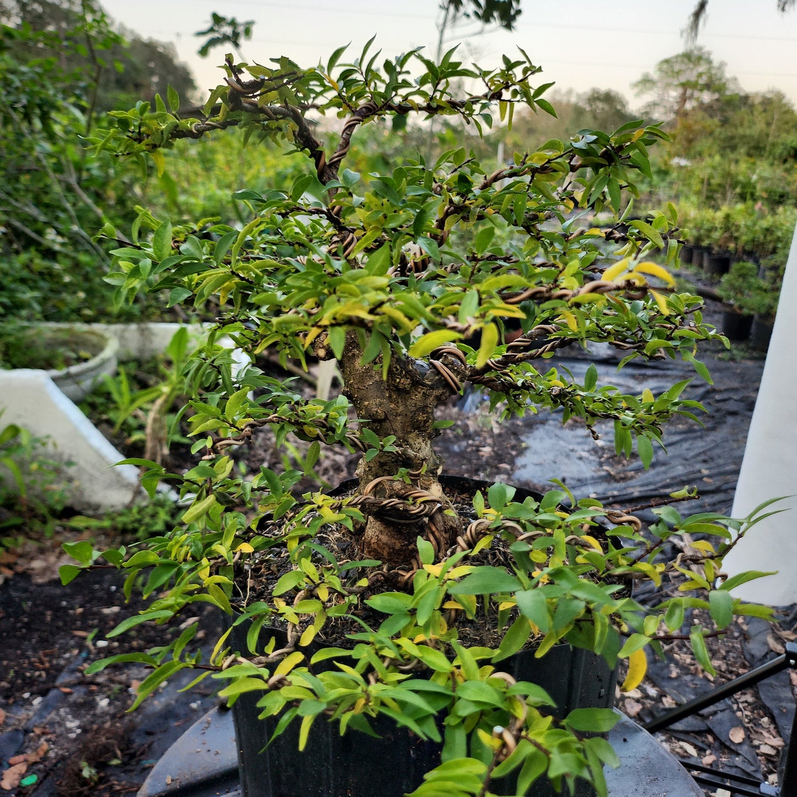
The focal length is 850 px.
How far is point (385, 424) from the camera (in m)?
0.66
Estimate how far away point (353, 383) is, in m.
0.65
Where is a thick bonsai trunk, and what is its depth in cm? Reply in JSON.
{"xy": [411, 452], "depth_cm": 65.2}
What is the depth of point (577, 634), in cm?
48.8
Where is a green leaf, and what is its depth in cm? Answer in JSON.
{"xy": [485, 583], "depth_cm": 45.8}
